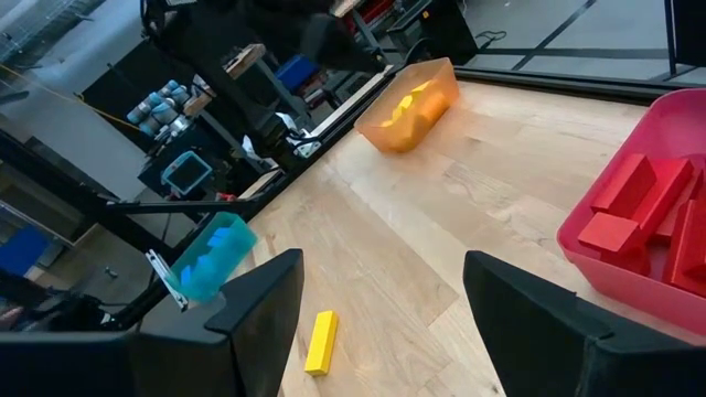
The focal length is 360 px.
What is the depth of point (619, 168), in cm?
29.4
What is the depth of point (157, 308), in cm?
86.1
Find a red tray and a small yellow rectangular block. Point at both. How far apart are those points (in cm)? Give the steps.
Red tray: pixel (667, 137), depth ≈ 31.4 cm
Small yellow rectangular block: pixel (317, 365), depth ≈ 40.6 cm
Offset across the image ≈ 40.5 cm
Depth offset = 40.6 − 31.4 = 9.2 cm
Total distance = √(offset across the image² + depth offset²) = √(40.5² + 9.2²) = 41.5 cm
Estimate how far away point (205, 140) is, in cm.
271.2
